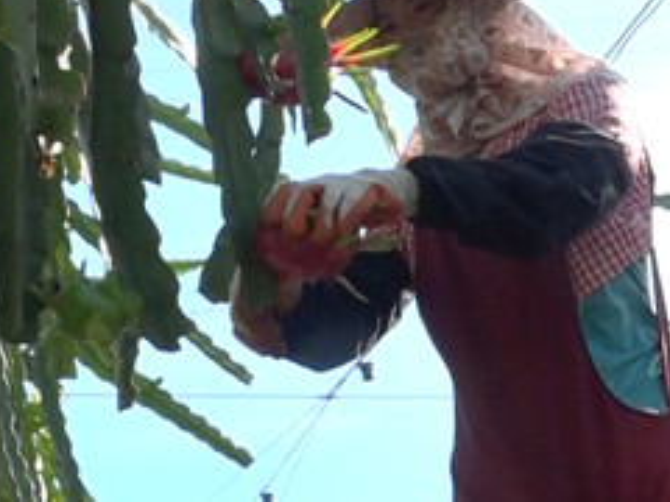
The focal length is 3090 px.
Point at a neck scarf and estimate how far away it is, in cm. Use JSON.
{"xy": [484, 71], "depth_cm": 444.1}
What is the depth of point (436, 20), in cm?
446.3
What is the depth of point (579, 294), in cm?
427.7
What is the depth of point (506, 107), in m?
4.415
